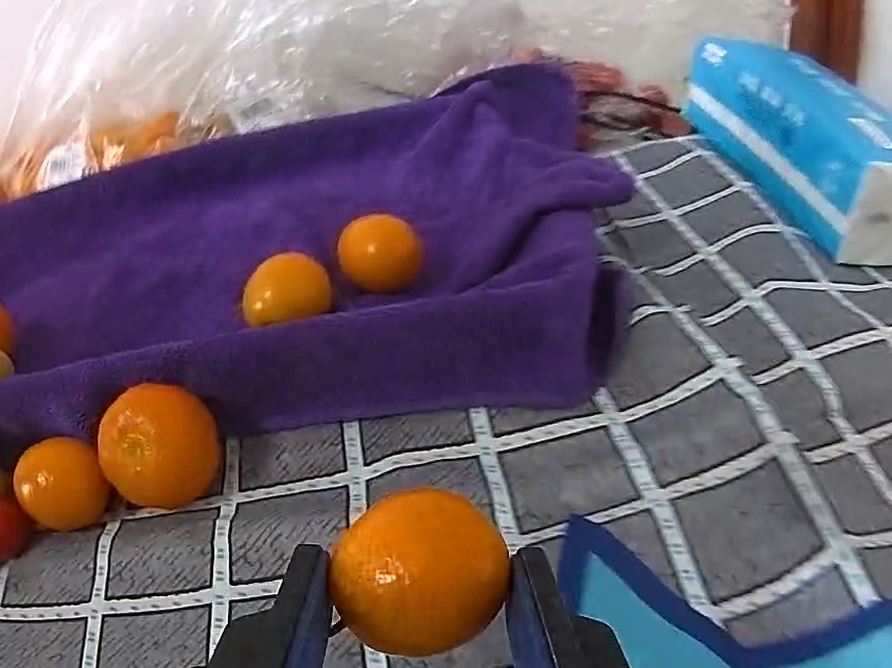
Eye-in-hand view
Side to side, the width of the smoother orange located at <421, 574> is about 32 mm.
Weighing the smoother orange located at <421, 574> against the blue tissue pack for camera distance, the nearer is the smoother orange.
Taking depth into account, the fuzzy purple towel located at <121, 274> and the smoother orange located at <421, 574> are 270 mm apart.
